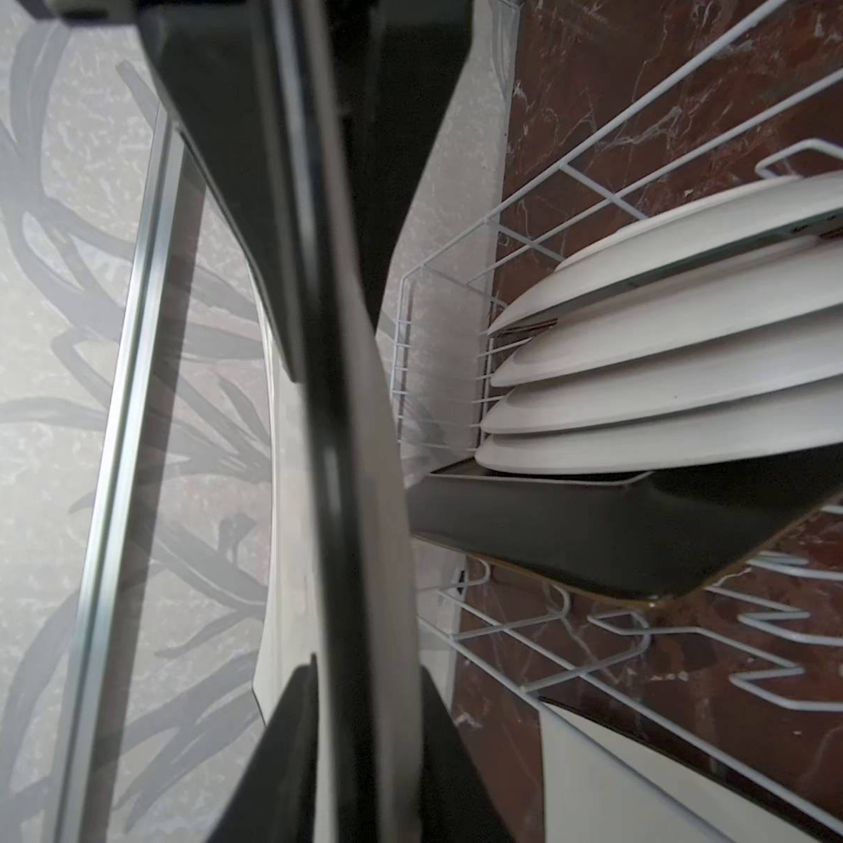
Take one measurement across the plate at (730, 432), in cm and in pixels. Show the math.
True span ≈ 1.8 cm
Endpoints: (725, 403), (736, 459)
Apparent span = sqrt((736 - 725)^2 + (459 - 403)^2) = 57 px
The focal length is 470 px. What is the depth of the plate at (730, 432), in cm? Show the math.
Distance = focal length * true span / apparent span = 470 * 1.8 / 57 = 14.8 cm
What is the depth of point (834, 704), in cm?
24.2
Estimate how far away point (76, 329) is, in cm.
47.1
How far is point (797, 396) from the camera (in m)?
0.15
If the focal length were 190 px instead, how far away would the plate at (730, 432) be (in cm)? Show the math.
Distance = focal length * true span / apparent span = 190 * 1.8 / 57 = 6.0 cm
